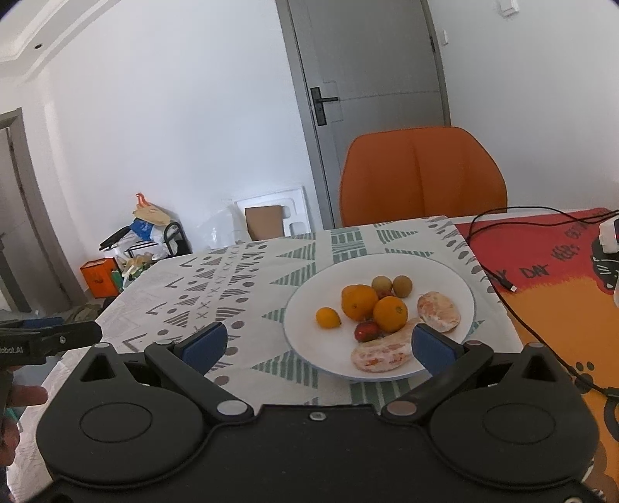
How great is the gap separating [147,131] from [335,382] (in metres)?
2.027

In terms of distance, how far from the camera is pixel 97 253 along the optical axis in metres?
2.057

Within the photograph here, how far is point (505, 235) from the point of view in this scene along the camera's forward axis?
1.438ft

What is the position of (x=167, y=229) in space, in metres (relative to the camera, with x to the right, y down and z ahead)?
(-1.008, -0.174, 1.737)

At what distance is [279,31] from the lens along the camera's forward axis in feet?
4.229

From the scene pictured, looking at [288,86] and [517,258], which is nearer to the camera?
[517,258]

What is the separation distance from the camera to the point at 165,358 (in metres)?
0.073

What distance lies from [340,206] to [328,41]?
48.79 inches

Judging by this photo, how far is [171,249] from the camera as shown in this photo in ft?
5.829

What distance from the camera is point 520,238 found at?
41.8 centimetres

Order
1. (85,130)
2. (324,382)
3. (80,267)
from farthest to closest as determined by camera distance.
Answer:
(80,267) > (85,130) > (324,382)

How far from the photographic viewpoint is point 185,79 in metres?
1.434

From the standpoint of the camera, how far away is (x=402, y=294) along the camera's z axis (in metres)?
0.339

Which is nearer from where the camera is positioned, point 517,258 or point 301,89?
point 517,258

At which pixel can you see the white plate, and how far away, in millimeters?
(457, 286), 296 millimeters

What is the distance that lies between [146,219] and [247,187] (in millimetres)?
749

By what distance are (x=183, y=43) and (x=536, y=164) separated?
6.545 feet

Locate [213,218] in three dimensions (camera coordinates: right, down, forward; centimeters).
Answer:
(-65.2, -23.4, 170.3)
